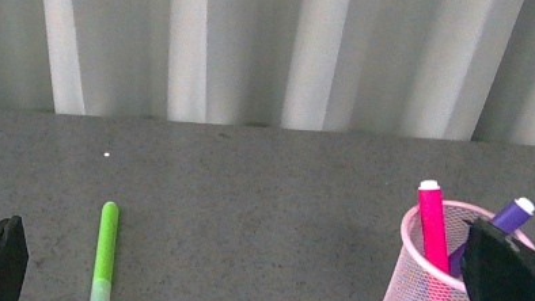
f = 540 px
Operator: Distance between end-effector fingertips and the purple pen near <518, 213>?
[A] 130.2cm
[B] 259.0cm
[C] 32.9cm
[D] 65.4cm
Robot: [C]
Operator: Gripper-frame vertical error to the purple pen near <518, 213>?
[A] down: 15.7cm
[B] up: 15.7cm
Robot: [A]
